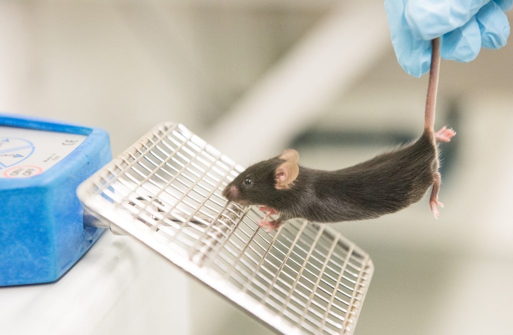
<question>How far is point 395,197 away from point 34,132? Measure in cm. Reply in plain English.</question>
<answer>Just about 15.4 cm.</answer>
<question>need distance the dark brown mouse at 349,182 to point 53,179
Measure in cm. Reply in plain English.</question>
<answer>That's roughly 11.3 cm.</answer>
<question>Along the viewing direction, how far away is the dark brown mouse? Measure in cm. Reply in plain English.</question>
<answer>30.6 cm from the camera.</answer>
